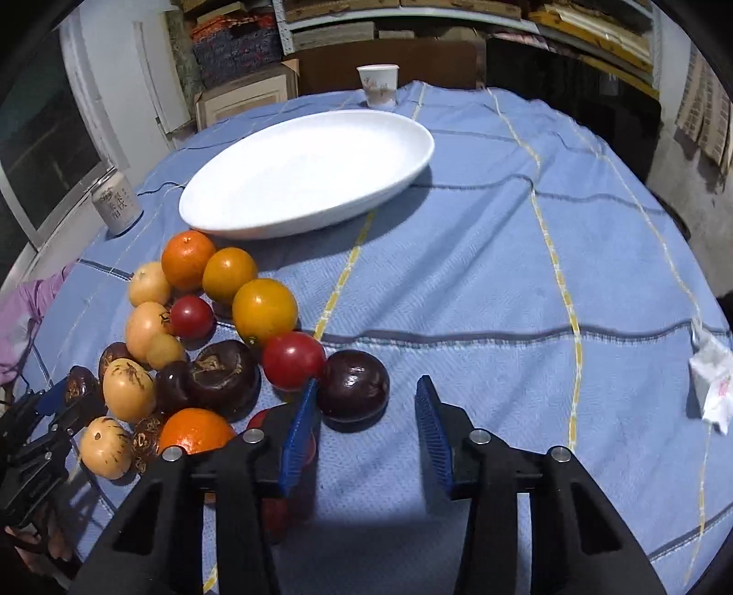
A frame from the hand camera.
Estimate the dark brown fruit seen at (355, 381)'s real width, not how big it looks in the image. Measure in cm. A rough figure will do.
3 cm.
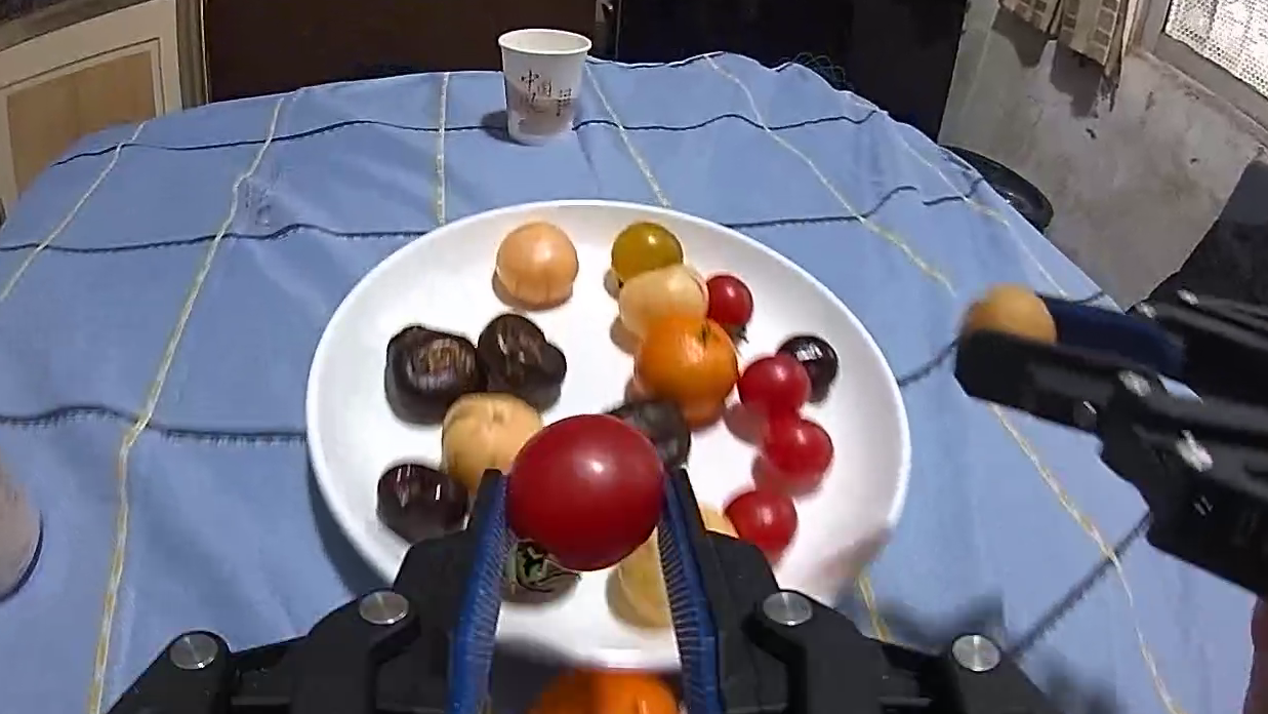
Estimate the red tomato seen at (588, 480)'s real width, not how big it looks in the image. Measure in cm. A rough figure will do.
3 cm.
